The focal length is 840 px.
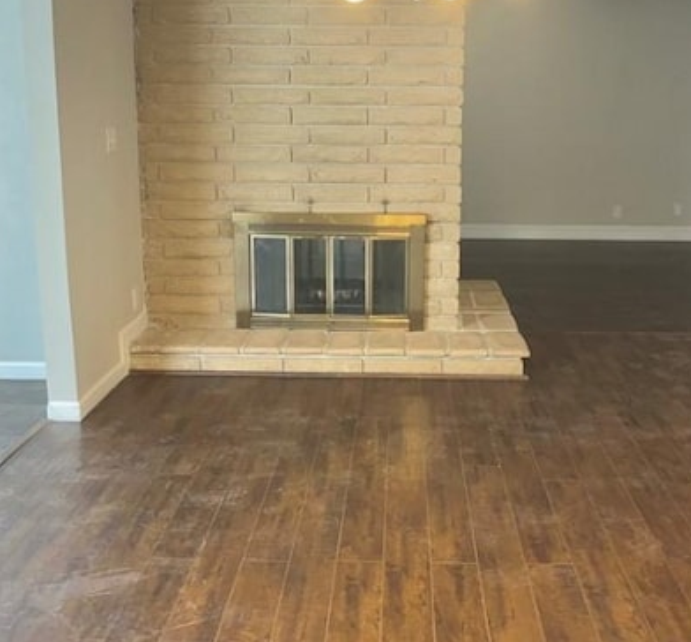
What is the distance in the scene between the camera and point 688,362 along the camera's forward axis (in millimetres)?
4491

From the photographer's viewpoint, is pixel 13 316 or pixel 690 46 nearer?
pixel 13 316

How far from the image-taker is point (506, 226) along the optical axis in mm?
8158

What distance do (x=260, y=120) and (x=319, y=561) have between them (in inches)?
101

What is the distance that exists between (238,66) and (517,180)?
4311 mm

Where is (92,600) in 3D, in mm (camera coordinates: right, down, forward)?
(-707, 778, 2442)

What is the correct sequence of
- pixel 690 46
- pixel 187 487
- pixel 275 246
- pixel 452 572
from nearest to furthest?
1. pixel 452 572
2. pixel 187 487
3. pixel 275 246
4. pixel 690 46

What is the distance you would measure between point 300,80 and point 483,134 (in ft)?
12.8

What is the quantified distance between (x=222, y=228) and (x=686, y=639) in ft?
10.3

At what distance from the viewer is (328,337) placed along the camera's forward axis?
453 centimetres

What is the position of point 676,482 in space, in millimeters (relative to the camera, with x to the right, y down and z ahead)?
(1231, 598, 3130)

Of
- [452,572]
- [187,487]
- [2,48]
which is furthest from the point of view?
[2,48]

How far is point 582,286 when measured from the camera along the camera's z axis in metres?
6.26

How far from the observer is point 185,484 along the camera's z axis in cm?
315

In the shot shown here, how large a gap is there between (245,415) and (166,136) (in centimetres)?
163

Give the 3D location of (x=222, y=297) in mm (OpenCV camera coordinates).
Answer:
(-678, -136, 4695)

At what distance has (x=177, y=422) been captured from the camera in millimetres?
3740

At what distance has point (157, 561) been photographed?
8.64 feet

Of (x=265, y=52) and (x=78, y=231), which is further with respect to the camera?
(x=265, y=52)

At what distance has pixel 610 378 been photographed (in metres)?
4.26

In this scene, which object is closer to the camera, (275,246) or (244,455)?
(244,455)

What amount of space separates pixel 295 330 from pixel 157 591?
2.32 m

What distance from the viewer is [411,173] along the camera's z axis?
176 inches
